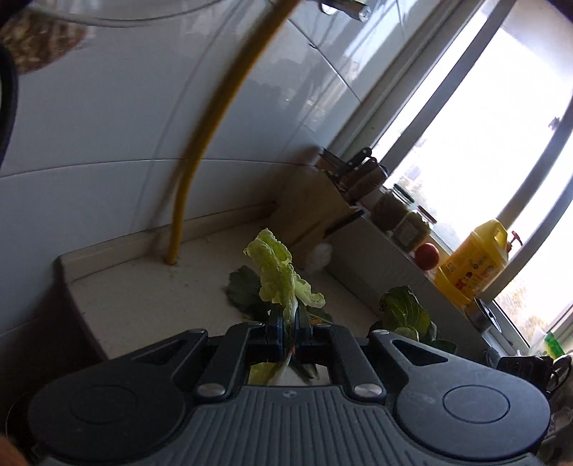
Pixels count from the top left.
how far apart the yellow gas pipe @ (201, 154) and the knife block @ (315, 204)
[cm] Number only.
30.0
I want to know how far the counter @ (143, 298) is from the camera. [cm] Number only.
32.6
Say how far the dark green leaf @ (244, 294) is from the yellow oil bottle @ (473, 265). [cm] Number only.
52.6
